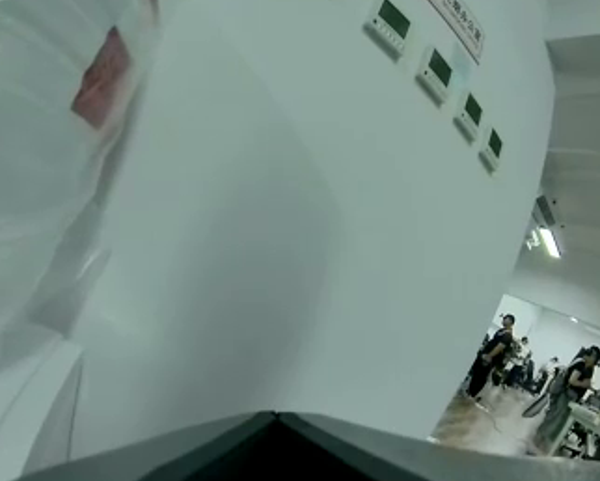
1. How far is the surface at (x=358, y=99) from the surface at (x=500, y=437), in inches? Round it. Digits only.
190
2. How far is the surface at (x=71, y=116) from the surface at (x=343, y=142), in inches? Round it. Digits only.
13
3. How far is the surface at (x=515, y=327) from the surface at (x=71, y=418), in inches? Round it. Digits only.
243
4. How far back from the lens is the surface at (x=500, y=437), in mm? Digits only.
3013
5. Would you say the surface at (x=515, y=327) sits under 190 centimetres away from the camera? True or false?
False.
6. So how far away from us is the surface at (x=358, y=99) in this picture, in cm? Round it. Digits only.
40
